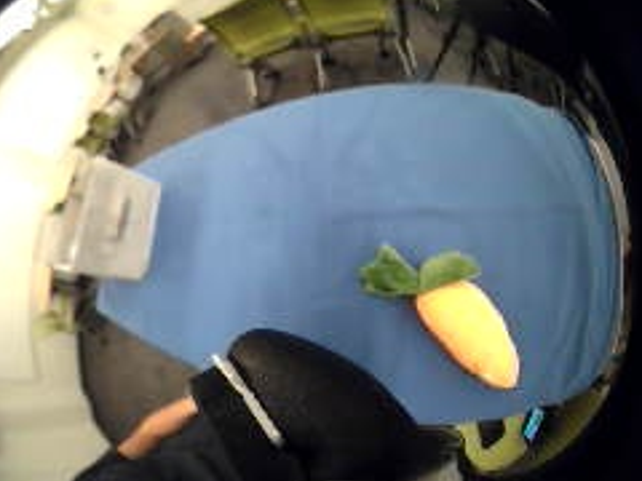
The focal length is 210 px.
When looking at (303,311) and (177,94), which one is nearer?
(303,311)

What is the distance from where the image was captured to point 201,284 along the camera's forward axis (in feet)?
0.94

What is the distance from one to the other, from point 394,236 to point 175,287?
0.35 metres

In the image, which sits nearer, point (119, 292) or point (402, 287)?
point (402, 287)

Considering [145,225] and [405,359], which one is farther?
[145,225]

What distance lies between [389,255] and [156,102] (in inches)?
126.41

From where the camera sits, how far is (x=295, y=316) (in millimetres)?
249

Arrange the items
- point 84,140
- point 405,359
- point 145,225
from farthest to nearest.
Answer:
point 84,140
point 145,225
point 405,359

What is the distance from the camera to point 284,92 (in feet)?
4.23

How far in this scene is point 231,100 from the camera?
1.40 metres

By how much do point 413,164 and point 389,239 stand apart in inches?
3.91

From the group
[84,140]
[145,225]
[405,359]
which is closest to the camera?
[405,359]

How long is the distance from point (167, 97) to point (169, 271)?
9.267ft

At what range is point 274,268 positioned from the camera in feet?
0.88

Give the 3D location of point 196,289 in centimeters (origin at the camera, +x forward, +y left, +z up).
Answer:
(28.7, 19.3, -8.4)

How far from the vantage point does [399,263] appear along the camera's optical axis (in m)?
0.22

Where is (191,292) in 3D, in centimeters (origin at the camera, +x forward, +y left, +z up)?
(28.8, 20.4, -9.0)

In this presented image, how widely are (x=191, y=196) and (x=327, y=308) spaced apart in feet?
1.02

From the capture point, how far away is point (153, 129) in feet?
5.30

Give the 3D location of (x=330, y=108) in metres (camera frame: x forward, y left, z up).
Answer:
(0.299, -0.028, 0.204)

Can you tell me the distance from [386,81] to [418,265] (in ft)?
4.52

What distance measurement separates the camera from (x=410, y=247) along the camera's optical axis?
240mm

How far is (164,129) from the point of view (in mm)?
1552
